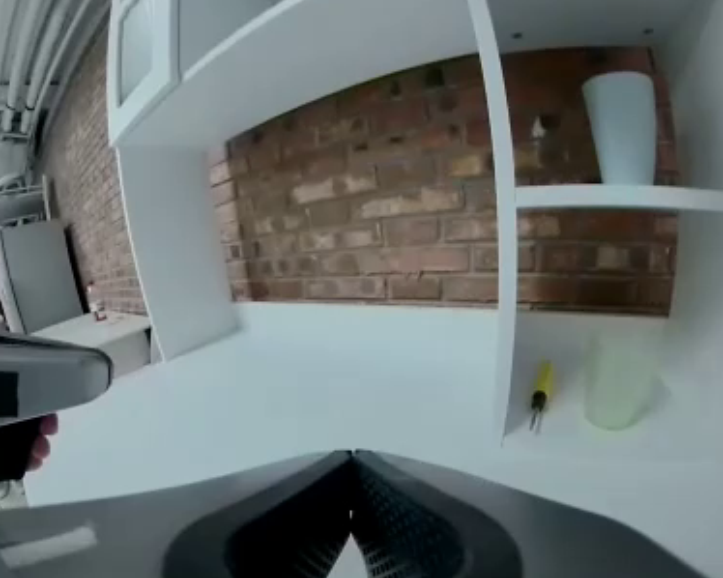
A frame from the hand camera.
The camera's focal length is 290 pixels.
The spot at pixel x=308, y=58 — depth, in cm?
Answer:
38.4 centimetres
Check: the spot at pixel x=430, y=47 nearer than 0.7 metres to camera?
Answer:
Yes
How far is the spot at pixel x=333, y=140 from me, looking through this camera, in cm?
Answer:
62.0 centimetres
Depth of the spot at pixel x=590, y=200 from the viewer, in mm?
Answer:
189 millimetres
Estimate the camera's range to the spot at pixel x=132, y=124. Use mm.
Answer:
445 millimetres
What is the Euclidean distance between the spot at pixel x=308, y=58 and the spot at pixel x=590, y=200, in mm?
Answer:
424 millimetres
